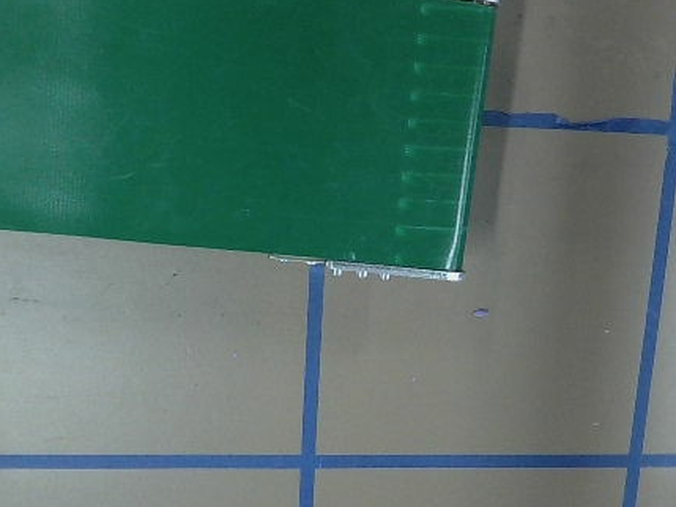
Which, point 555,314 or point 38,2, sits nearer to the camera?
point 38,2

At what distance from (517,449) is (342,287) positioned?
0.175 metres

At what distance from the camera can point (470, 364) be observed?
0.505 m

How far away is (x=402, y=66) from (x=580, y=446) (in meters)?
0.306

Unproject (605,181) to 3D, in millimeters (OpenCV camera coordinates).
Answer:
(182, -49, 492)

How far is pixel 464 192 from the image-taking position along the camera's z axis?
41.2cm

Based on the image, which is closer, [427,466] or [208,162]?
[208,162]

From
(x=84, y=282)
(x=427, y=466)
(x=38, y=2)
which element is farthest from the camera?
(x=427, y=466)

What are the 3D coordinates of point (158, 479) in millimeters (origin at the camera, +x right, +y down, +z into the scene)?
(-123, 155, 501)

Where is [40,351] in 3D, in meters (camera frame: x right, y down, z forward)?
(-0.195, 0.064, 0.481)

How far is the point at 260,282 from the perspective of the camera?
1.589ft

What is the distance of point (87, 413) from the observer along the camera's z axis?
19.29 inches

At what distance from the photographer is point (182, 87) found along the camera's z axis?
0.393 metres

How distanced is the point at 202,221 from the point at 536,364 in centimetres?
25.8

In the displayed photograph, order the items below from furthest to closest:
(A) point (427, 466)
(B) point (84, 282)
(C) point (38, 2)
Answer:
(A) point (427, 466), (B) point (84, 282), (C) point (38, 2)

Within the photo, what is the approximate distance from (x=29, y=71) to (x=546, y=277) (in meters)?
0.344

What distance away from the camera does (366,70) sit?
39.9 centimetres

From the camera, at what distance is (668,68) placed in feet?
1.582

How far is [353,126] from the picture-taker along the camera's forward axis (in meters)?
0.403

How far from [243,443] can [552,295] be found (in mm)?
237

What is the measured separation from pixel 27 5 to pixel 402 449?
361 mm

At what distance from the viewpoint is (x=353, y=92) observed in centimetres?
40.0

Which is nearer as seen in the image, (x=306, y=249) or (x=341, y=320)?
(x=306, y=249)
